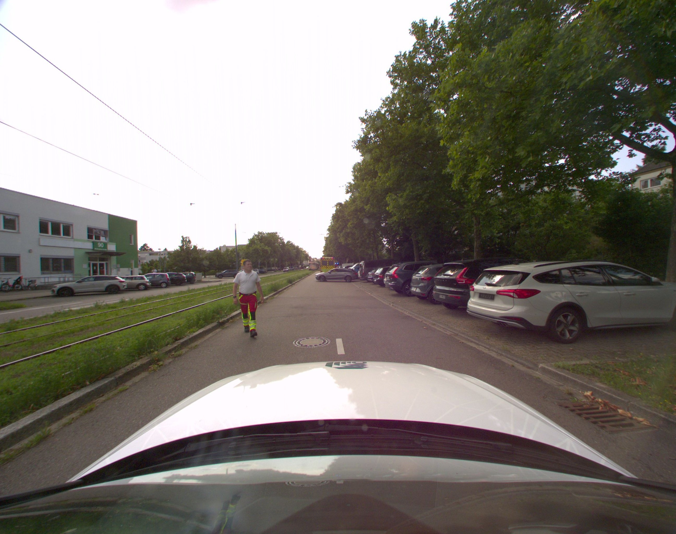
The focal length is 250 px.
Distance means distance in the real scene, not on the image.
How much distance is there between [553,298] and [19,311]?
67.8ft

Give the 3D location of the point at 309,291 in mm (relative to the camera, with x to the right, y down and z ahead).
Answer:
(-2162, 1631, 16342)

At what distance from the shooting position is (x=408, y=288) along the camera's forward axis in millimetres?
12276

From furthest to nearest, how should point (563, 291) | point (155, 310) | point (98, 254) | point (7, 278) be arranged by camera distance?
point (98, 254), point (7, 278), point (155, 310), point (563, 291)

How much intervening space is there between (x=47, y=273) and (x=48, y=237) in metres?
3.71

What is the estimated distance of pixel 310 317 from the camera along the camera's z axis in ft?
25.2

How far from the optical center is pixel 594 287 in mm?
4824

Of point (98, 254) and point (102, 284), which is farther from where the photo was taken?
point (98, 254)

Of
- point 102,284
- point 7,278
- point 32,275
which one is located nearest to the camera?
point 102,284

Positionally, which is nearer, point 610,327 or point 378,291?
point 610,327

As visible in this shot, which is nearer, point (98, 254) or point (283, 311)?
point (283, 311)

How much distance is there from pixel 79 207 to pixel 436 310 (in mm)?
41322

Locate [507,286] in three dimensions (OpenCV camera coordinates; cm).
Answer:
(320, 41, 492)

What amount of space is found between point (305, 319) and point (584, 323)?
634 centimetres

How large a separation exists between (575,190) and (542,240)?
9301 millimetres

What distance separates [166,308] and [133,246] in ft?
122

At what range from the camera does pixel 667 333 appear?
4.92 meters

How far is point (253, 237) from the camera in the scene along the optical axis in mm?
64887

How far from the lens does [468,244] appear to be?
3194 centimetres

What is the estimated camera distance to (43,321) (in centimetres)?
799

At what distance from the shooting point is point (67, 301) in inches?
637

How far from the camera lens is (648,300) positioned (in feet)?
16.0

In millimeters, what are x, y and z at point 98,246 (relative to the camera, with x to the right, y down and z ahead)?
(-30839, -2398, 31985)
